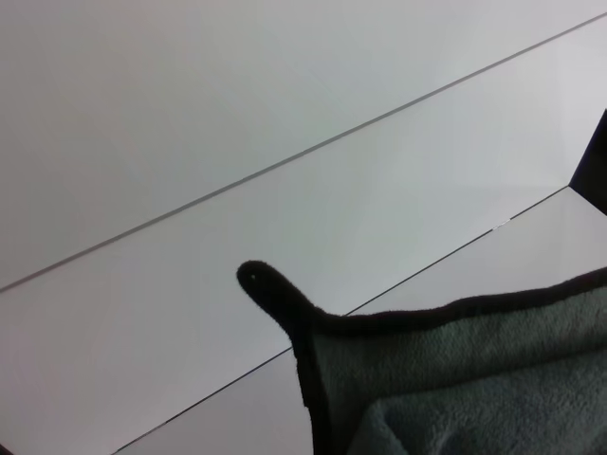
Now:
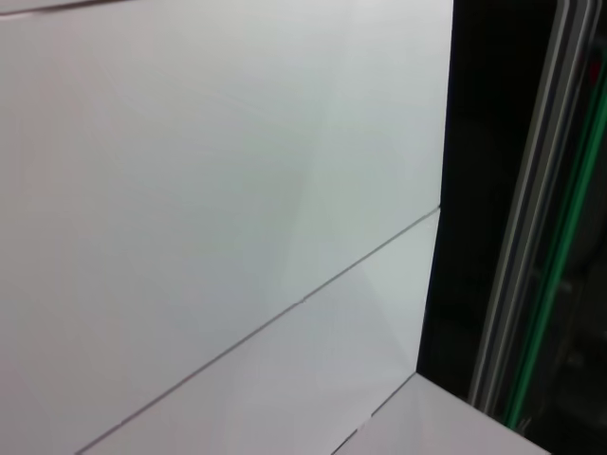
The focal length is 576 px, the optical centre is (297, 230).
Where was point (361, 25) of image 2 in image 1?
out of view
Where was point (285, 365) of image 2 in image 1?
[443, 142]
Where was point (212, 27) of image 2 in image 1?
out of view
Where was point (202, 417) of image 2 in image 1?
[355, 175]
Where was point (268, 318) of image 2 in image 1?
[441, 84]
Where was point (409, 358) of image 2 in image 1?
[567, 167]
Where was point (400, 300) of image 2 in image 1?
[582, 97]
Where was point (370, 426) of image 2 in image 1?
[507, 228]
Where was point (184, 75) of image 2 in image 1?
out of view
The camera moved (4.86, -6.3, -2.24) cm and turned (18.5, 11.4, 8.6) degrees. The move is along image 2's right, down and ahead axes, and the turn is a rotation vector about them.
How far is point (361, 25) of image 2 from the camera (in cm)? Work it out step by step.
Match in image 1: out of view, so can't triangulate
Depth ≈ 60.0 cm
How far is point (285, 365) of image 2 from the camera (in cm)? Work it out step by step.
Match in image 1: (443, 142)
Lens distortion: small
Without the rotation = (443, 142) rotated by (-18.5, -11.4, -8.6) degrees = (324, 318)
Disparity in y = 318 − 365 = -47 px
Pixels from centre = 318 − 230 = 88 px
Depth = (focal length × move down − pixels from centre × move ahead) ÷ disparity = (576 × (-6.3) − 88 × (-2.24)) ÷ (-47) = (-3628.8 − (-197.12)) ÷ (-47) = -3431.68 ÷ (-47) = 73.0 cm
